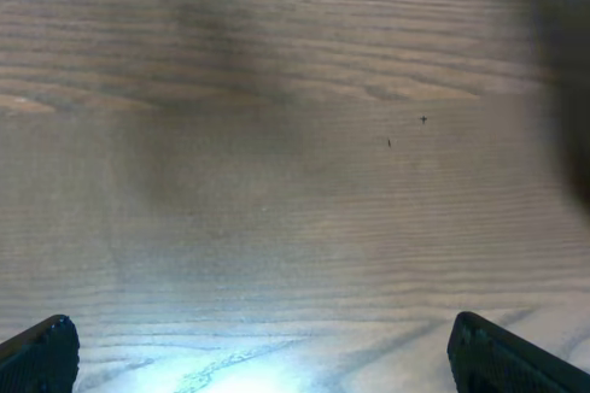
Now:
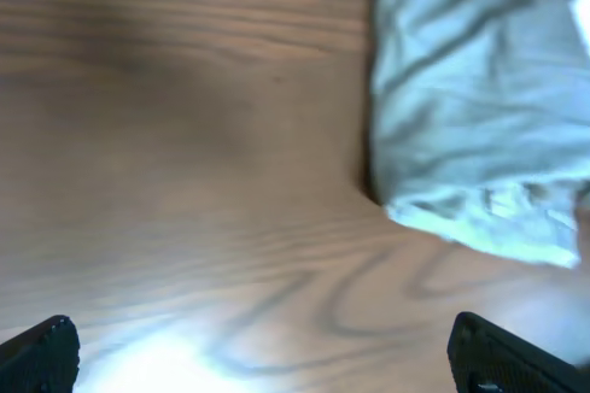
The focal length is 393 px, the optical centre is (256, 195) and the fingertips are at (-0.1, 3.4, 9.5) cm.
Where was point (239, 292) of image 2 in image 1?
[365, 327]
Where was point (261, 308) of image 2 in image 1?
[383, 348]
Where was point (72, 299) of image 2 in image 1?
[206, 308]
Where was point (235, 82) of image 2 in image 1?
[380, 119]
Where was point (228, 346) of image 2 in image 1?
[345, 382]
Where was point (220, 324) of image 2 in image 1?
[339, 357]
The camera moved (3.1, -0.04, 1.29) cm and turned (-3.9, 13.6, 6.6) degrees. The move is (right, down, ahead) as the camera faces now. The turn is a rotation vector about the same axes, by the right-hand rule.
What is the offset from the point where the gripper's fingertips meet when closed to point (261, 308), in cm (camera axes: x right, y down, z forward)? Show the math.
Same point in image 1: (383, 348)
Lens distortion: small
Without the rotation = (383, 348) rotated by (3.9, -13.6, -6.6) degrees = (298, 302)
Parallax in x = 298 - 261 = 37 px
Pixels from centre = 298 - 256 = 42 px
Depth = (focal length × move right - pixels from centre × move ahead) / parallax = (393 × 3.1 - 42 × 1.29) / 37 = (1218.3 - 54.18) / 37 = 1164.12 / 37 = 31.5 cm
Right of the camera = (x - centre x) × depth / focal length = (261 - 256) × 31.5 / 393 = 0.4 cm
Down from the camera = (y - centre y) × depth / focal length = (308 - 195) × 31.5 / 393 = 9.1 cm
From the fingertips = (right, down, depth) - fingertips = (0.4, 9.1, 31.5) - (-0.1, 3.4, 9.5) = (0.5, 5.7, 22.0) cm
Is that point where the fingertips would close? no
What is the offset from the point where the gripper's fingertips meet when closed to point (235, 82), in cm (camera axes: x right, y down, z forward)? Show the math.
Same point in image 1: (380, 119)
Lens distortion: small
Without the rotation = (380, 119) rotated by (3.9, -13.6, -6.6) degrees = (274, 86)
Parallax in x = 274 - 235 = 39 px
Pixels from centre = 274 - 256 = 18 px
Depth = (focal length × move right - pixels from centre × move ahead) / parallax = (393 × 3.1 - 18 × 1.29) / 39 = (1218.3 - 23.22) / 39 = 1195.08 / 39 = 30.6 cm
Right of the camera = (x - centre x) × depth / focal length = (235 - 256) × 30.6 / 393 = -1.6 cm
Down from the camera = (y - centre y) × depth / focal length = (82 - 195) × 30.6 / 393 = -8.8 cm
From the fingertips = (right, down, depth) - fingertips = (-1.6, -8.8, 30.6) - (-0.1, 3.4, 9.5) = (-1.5, -12.2, 21.1) cm
Is that point where the fingertips would close? no
